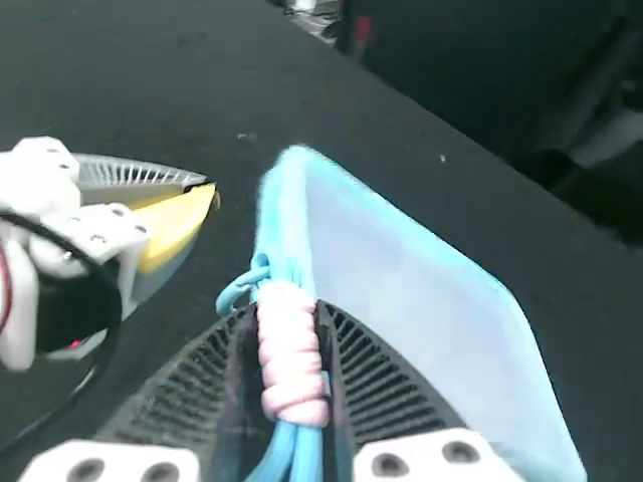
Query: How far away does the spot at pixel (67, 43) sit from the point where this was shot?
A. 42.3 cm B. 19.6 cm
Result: A. 42.3 cm
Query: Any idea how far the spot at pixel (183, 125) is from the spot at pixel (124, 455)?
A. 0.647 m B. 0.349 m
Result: B. 0.349 m
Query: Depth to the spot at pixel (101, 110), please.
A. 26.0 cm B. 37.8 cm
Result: B. 37.8 cm
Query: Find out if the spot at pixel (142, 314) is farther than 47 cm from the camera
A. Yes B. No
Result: B. No
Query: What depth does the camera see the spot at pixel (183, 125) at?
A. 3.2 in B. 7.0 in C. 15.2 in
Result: C. 15.2 in
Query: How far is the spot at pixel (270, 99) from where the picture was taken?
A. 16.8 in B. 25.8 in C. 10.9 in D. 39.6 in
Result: A. 16.8 in
